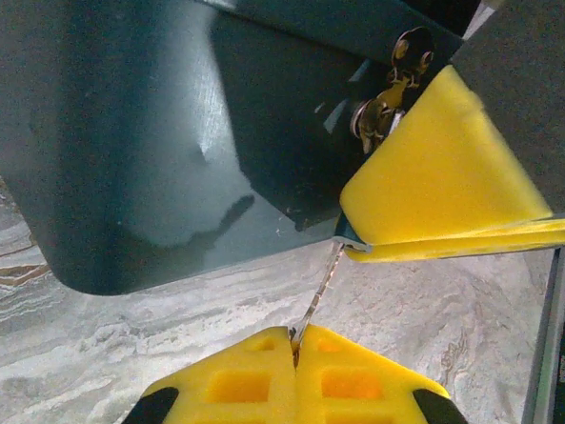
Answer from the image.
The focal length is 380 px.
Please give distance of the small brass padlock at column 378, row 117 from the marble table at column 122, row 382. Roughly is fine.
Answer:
The real-world distance between the small brass padlock at column 378, row 117 and the marble table at column 122, row 382 is approximately 129 mm.
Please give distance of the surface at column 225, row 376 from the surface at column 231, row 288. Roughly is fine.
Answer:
The real-world distance between the surface at column 225, row 376 and the surface at column 231, row 288 is approximately 115 mm.
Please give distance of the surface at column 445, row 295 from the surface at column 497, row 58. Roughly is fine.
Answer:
The real-world distance between the surface at column 445, row 295 and the surface at column 497, row 58 is approximately 276 mm.
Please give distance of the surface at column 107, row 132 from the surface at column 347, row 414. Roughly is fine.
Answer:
The real-world distance between the surface at column 107, row 132 and the surface at column 347, row 414 is approximately 60 mm.
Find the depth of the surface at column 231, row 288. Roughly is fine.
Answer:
The surface at column 231, row 288 has a depth from the camera of 185 mm.
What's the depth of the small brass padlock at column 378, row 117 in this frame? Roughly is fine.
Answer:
From the lens, the small brass padlock at column 378, row 117 is about 91 mm away.
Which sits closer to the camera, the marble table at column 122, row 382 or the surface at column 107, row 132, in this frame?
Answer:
Comparing how far the marble table at column 122, row 382 and the surface at column 107, row 132 are from the camera, the nearer is the surface at column 107, row 132.
